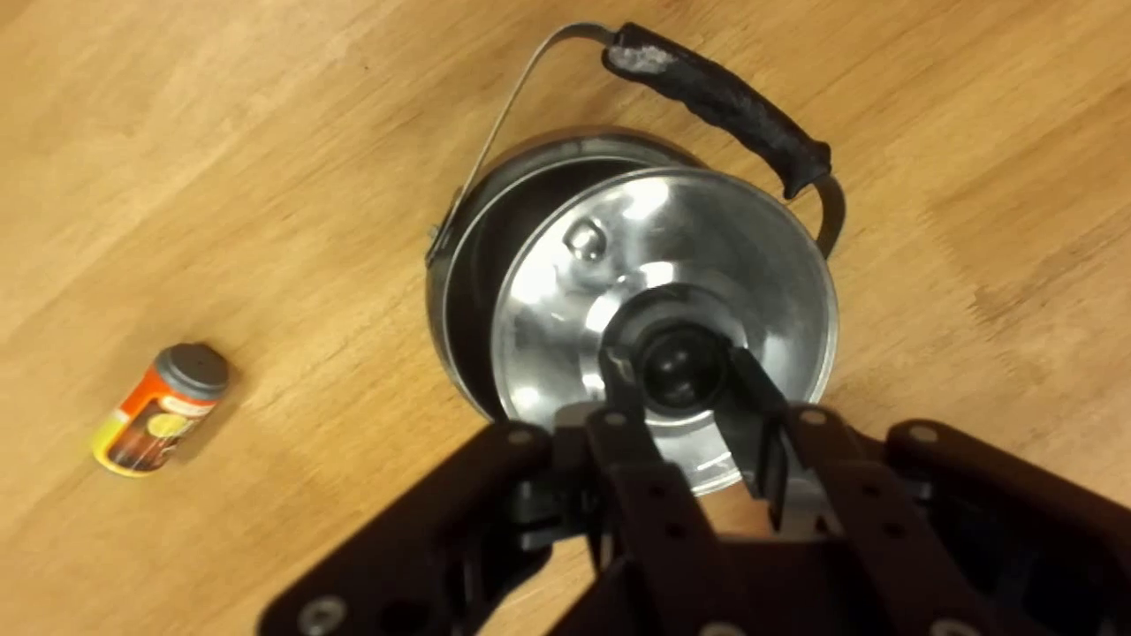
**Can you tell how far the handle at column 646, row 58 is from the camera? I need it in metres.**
0.184 metres

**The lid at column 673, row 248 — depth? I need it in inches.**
6.9 inches

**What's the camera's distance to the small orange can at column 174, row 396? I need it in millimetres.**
253 millimetres

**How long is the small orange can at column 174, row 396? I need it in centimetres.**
6.0 centimetres

